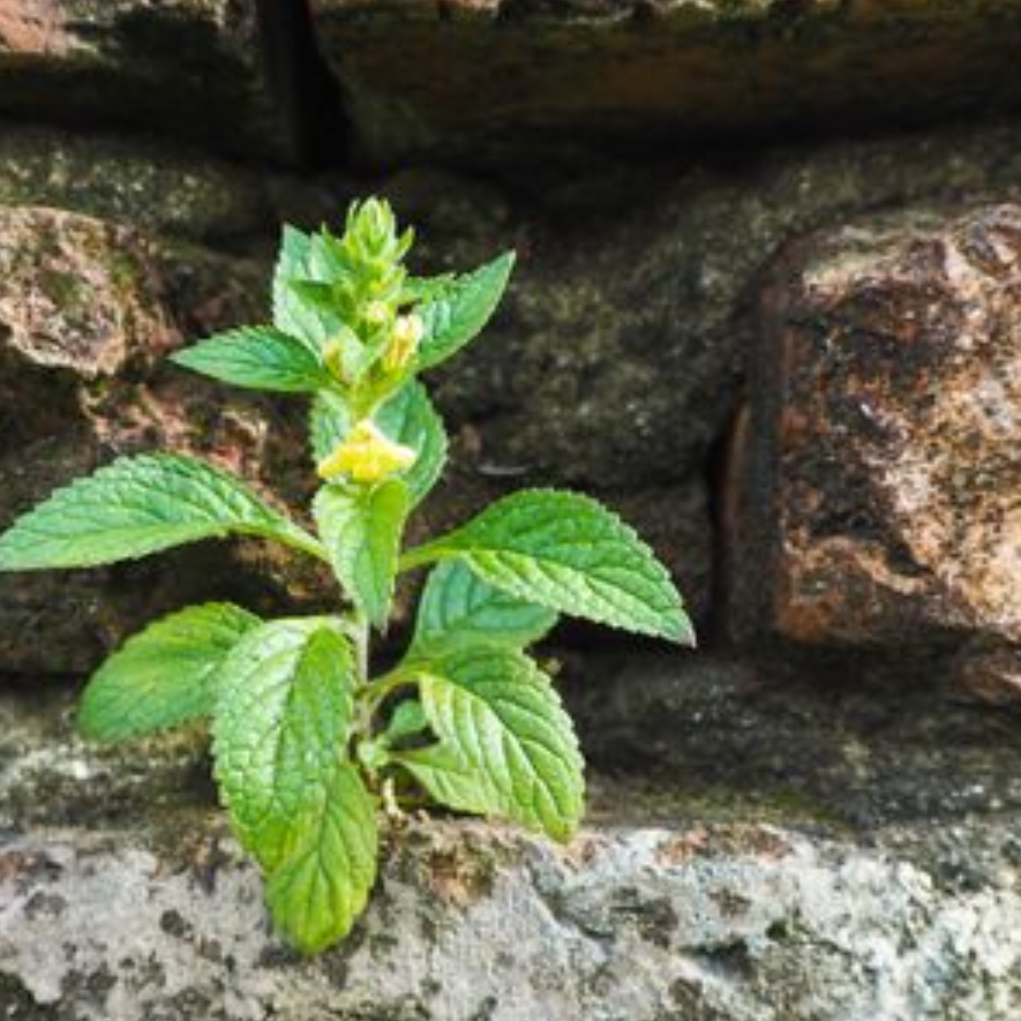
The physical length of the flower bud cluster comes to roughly 51mm.
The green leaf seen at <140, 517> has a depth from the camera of 292mm.
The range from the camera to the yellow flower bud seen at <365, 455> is 286mm.
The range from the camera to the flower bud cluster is 297mm.
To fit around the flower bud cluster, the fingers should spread 17mm.
